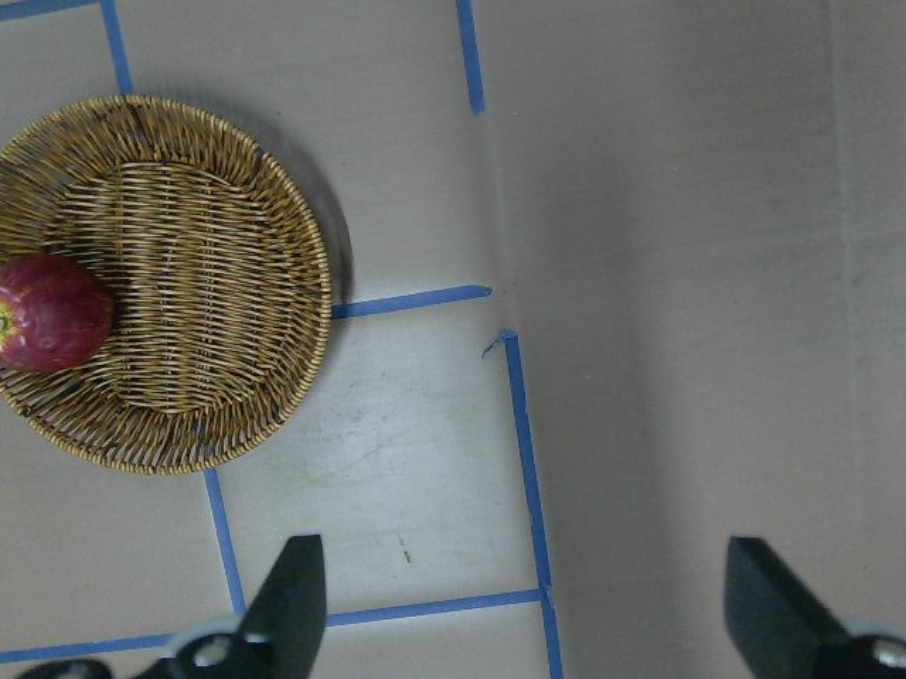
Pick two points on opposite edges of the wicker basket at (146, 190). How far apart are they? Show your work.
True size ≈ 26.8 cm
Opposite edges: (165, 101), (165, 473)
Size in the image = 473 − 101 = 372 px
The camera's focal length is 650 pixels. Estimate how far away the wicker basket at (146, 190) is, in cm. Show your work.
Depth = focal length × true size ÷ size in the image = 650 × 26.8 ÷ 372 = 46.8 cm
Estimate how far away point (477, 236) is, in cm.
46.8
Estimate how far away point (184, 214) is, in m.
0.480
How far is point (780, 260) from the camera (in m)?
0.459
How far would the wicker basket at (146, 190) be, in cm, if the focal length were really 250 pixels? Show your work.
Depth = focal length × true size ÷ size in the image = 250 × 26.8 ÷ 372 = 18.0 cm
